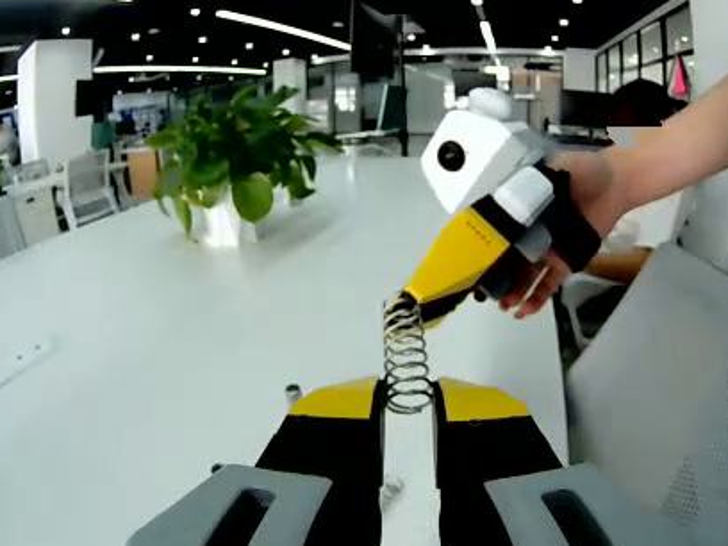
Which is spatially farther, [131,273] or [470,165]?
[131,273]

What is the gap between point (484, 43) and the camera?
193.69 inches

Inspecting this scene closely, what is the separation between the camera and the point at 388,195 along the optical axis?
1054 millimetres

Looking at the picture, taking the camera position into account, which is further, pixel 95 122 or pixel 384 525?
pixel 95 122

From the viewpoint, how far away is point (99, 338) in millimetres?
407

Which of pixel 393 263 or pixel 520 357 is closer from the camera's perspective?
pixel 520 357

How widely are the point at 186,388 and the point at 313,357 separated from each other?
139mm

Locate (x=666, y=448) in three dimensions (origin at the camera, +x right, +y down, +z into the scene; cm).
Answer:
(18.7, 12.4, 16.5)

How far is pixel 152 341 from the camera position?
1.348 ft

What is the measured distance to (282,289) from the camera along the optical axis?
1.773ft

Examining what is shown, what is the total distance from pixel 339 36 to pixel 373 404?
20.750 feet

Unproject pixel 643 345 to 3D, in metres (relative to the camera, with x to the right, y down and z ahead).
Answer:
(0.208, 0.064, 0.227)

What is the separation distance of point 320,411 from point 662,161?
0.314 metres

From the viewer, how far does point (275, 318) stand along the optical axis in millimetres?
467

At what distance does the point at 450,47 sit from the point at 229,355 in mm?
6187

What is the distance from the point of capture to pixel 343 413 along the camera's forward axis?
0.308 feet

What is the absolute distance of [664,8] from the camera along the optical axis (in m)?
2.317

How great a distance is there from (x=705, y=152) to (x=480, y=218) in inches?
9.55

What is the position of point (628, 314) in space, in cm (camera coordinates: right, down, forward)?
(21.9, 4.3, 25.9)

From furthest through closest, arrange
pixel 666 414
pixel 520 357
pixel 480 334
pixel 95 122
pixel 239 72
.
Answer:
pixel 239 72 > pixel 95 122 > pixel 480 334 > pixel 520 357 > pixel 666 414

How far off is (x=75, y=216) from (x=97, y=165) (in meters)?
0.512

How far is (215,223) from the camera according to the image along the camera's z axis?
0.688 meters

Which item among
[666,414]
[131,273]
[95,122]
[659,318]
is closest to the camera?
[666,414]
